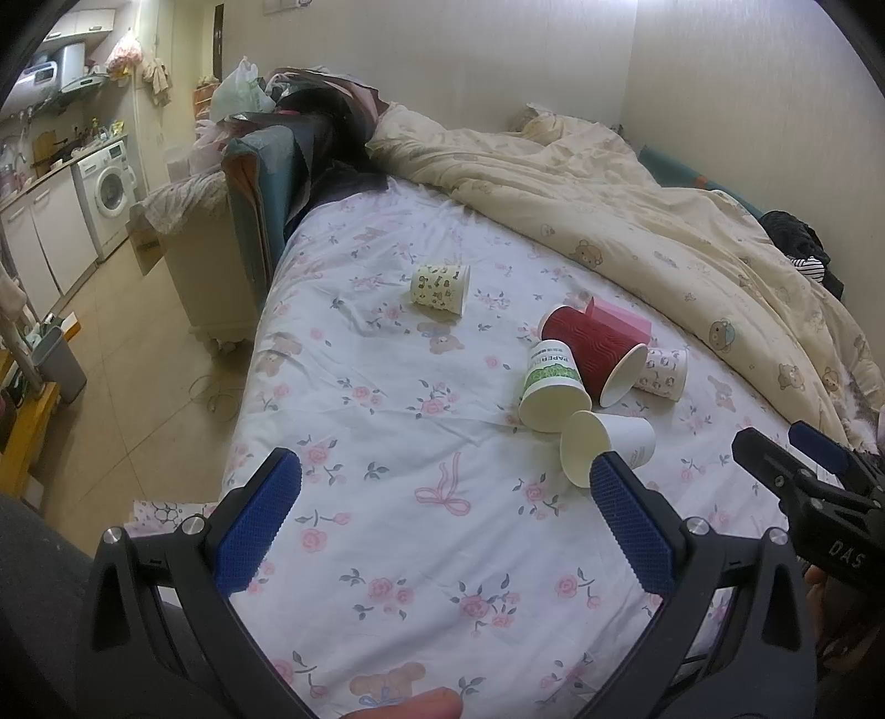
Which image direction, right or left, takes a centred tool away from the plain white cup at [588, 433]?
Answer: left
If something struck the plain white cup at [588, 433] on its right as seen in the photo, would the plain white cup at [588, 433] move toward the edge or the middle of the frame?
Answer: the middle
